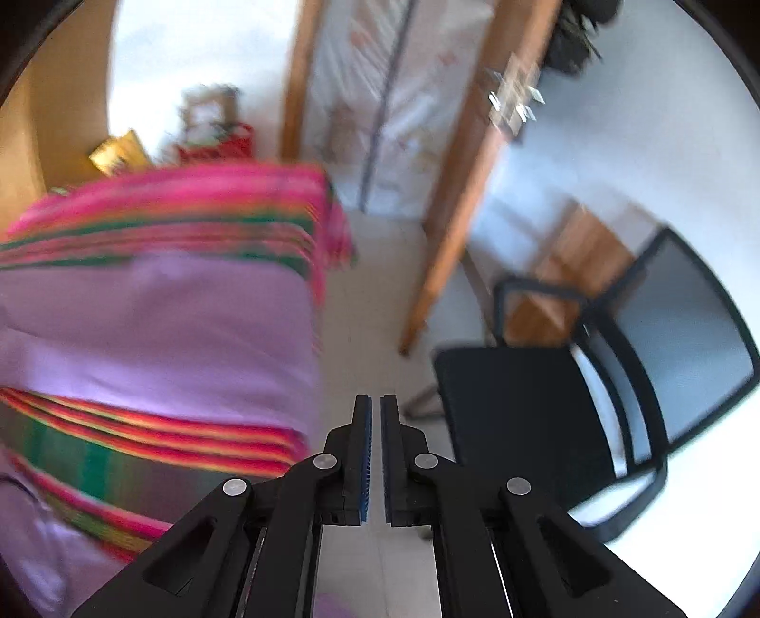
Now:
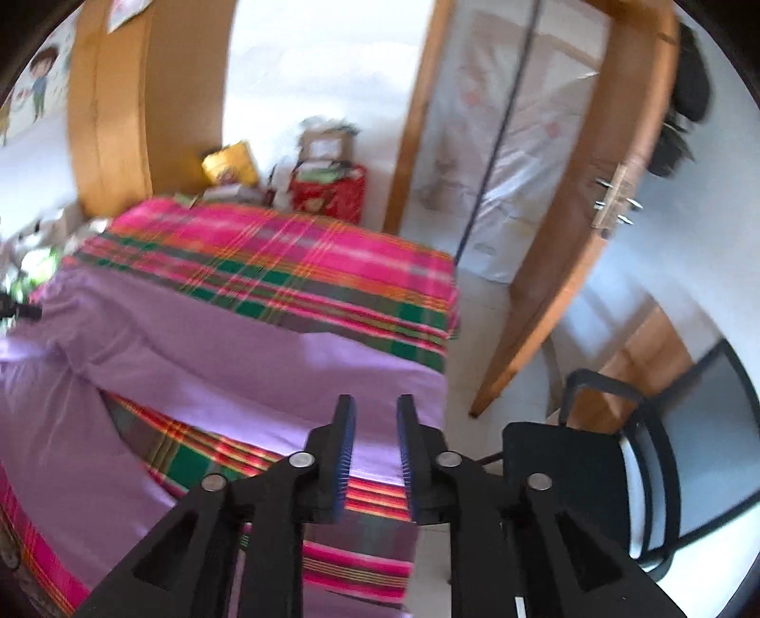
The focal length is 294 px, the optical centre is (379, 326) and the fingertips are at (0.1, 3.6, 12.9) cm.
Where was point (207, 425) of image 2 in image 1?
[42, 386]
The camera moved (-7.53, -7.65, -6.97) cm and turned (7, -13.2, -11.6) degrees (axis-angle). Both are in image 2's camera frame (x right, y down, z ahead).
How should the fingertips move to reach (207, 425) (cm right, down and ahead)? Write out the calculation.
Match in image 1: (42, 386)
Lens distortion: too large to triangulate
Depth ≈ 21.8 cm
Right of the camera ≈ -15.3 cm
Down from the camera ≈ 8.7 cm
Offset = (right, down, depth) - fingertips = (-15.3, 8.7, 21.8) - (0.1, 3.6, 12.9) = (-15.4, 5.1, 8.9) cm
Between the fingers? no
